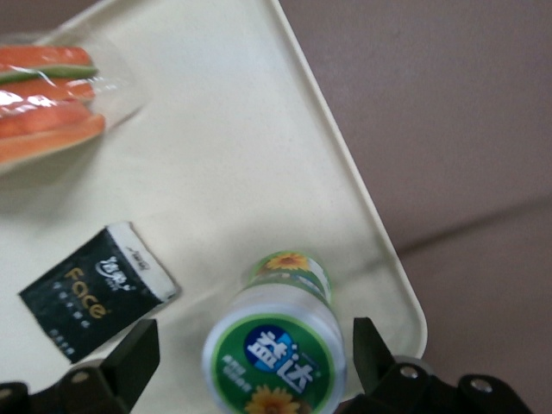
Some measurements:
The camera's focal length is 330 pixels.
Quick check: the black packet wider than 10 centimetres?
No
length the black packet please
Approx. 7.3 centimetres
